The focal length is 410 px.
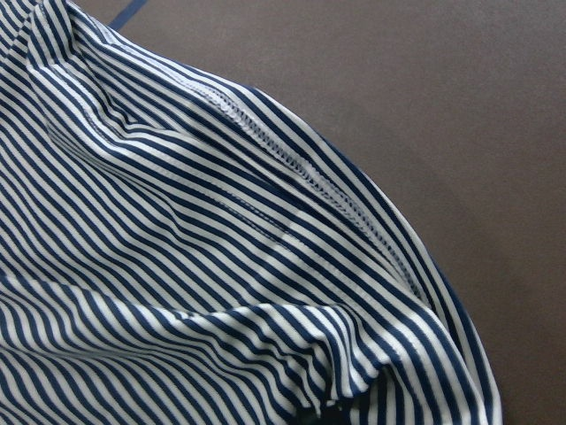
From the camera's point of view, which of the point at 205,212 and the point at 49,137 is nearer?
the point at 205,212

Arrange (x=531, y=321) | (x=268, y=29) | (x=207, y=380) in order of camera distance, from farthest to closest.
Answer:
(x=268, y=29)
(x=207, y=380)
(x=531, y=321)

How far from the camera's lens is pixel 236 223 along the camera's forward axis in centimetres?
18.9

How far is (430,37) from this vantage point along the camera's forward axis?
20.1 centimetres

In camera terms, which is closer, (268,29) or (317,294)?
(317,294)

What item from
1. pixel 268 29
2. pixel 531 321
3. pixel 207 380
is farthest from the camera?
pixel 268 29

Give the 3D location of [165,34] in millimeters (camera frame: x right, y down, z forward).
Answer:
(-72, -108, 249)

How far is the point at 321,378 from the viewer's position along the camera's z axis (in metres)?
0.158

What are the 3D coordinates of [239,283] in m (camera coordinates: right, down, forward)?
(-0.020, 0.033, 0.186)

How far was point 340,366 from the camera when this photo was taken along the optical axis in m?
0.154

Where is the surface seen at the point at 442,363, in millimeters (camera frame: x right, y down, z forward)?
(57, 54, 146)

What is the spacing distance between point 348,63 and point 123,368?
0.184 m

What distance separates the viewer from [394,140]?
191 millimetres

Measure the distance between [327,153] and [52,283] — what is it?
147mm

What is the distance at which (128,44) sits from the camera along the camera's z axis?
23.6 cm

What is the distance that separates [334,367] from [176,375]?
0.074 meters

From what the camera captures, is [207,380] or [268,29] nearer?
[207,380]

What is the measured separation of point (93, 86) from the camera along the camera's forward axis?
0.734 feet

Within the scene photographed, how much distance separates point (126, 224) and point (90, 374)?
0.072 metres

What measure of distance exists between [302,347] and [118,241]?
105mm

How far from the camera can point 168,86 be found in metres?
0.199

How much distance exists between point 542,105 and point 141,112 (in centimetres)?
19.1

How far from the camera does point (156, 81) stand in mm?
204
